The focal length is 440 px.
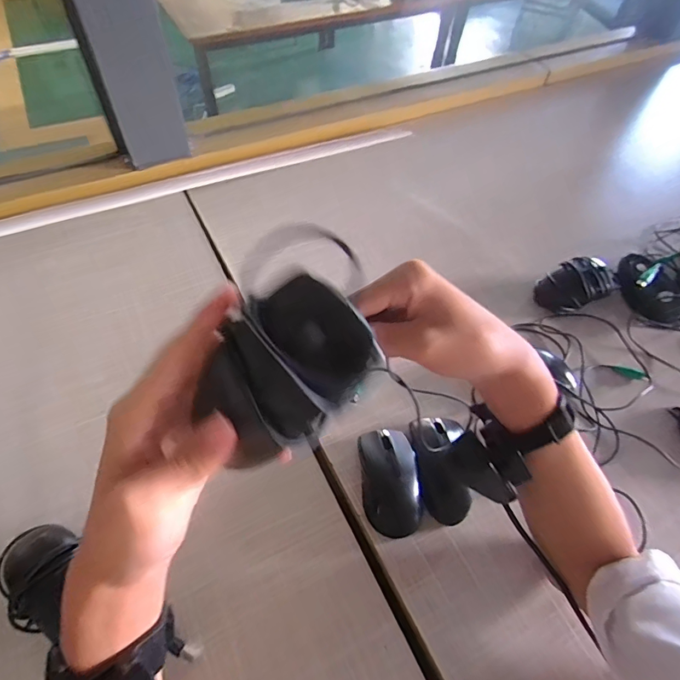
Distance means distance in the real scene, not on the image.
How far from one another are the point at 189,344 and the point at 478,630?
37.5 centimetres

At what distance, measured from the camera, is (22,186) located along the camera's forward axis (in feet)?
2.16

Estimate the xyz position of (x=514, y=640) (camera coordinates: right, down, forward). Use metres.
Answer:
(0.156, 0.269, 0.381)

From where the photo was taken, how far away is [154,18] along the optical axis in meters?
0.58

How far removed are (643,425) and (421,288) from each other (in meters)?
0.40

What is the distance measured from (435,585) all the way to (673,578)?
0.602 feet

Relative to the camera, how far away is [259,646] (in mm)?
368

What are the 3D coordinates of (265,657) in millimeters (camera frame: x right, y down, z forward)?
(-65, 276, 363)

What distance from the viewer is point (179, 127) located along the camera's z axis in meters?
0.69

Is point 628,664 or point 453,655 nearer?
point 628,664

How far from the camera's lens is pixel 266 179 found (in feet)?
2.50

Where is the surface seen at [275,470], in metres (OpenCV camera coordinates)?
(-0.069, 0.139, 0.454)

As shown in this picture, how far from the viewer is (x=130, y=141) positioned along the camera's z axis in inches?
26.20

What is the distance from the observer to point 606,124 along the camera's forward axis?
106.0cm

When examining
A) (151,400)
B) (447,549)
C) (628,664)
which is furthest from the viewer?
(447,549)

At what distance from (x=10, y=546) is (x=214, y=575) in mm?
191

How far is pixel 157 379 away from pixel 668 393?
61.2cm

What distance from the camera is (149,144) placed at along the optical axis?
68.4 centimetres

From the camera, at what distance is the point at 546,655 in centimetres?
37.6

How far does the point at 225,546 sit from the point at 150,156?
59.6 cm

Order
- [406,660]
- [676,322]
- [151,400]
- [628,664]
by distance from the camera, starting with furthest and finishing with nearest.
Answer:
1. [676,322]
2. [406,660]
3. [628,664]
4. [151,400]

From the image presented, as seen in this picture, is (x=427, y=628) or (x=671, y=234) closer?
(x=427, y=628)

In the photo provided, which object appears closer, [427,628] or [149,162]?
[427,628]
